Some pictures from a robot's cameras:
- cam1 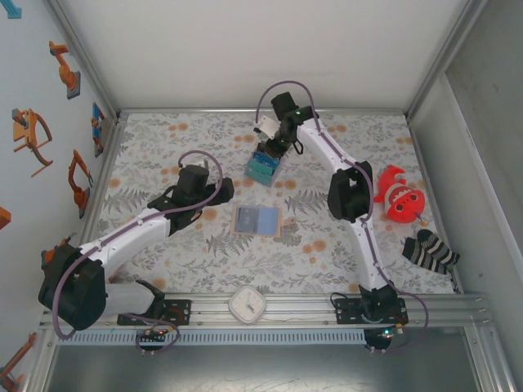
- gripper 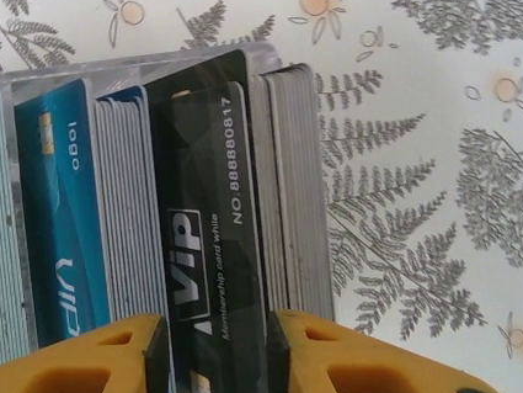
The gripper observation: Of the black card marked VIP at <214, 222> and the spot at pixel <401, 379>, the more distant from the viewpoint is the black card marked VIP at <214, 222>.
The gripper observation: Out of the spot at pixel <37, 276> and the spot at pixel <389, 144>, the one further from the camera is the spot at pixel <389, 144>.
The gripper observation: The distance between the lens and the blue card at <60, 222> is 12.0 centimeters.
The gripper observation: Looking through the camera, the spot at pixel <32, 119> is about 12.2 centimeters away.
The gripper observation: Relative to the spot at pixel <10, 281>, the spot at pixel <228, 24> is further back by 5.4 centimeters.
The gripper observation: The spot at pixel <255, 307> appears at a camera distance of 10.3 centimeters.
